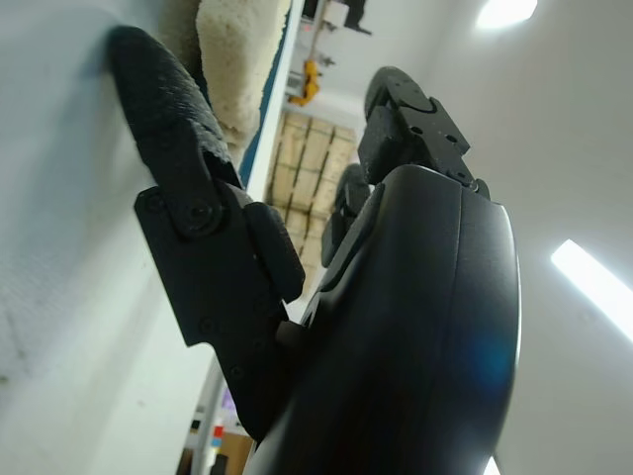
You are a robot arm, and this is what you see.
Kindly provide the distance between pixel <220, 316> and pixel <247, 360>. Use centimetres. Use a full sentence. Pixel <247, 360> lies at a distance from pixel <220, 316> of about 1.2 centimeters.
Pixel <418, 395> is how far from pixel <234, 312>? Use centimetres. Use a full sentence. The distance separating pixel <234, 312> and pixel <418, 395> is roughly 4.3 centimeters.
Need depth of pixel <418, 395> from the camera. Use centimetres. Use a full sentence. The estimated depth of pixel <418, 395> from the camera is 5.2 centimeters.
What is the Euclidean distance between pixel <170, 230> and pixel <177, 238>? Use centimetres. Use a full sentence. Pixel <170, 230> and pixel <177, 238> are 0.3 centimeters apart.
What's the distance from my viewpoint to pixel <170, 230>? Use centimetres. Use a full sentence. The camera is separated from pixel <170, 230> by 7.3 centimeters.
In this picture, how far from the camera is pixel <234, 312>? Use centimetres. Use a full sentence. Looking through the camera, pixel <234, 312> is about 7.2 centimeters away.
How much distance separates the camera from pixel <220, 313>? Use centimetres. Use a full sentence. Relative to the camera, pixel <220, 313> sits at a depth of 7.2 centimeters.
